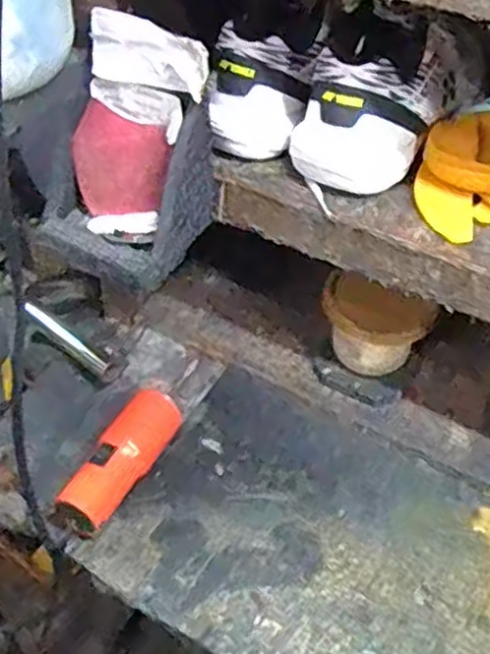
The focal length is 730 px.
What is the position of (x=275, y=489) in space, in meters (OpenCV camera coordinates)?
(0.024, 0.130, 0.603)

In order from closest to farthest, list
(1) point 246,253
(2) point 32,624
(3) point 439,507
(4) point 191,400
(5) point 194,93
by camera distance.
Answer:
(5) point 194,93 < (3) point 439,507 < (4) point 191,400 < (1) point 246,253 < (2) point 32,624

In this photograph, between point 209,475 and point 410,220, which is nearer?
point 410,220

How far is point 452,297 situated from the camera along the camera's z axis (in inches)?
19.69

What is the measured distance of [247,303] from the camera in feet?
2.374

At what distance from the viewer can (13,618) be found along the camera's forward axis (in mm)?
1103

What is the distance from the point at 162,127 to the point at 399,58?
0.171 meters

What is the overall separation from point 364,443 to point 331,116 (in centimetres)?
28.7

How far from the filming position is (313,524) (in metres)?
0.582

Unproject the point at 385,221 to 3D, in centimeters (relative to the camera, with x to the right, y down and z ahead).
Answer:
(9.7, -7.4, 50.6)

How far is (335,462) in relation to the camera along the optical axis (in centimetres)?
62.1

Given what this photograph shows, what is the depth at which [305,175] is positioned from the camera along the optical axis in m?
0.535

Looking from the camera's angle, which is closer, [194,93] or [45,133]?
[194,93]

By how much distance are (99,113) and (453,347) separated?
380 millimetres

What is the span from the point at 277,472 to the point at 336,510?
5.5 centimetres

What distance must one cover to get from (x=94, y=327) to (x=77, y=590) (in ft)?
1.832

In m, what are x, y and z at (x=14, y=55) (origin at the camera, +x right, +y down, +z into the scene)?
(-0.146, -0.171, 0.443)

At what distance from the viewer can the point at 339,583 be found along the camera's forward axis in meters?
0.548

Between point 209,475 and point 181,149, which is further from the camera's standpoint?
point 209,475

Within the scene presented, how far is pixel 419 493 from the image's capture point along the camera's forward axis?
604 mm

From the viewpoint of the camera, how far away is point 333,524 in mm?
583

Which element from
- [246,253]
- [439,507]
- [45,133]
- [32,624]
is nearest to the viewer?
[45,133]

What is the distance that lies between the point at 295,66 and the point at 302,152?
0.202 ft
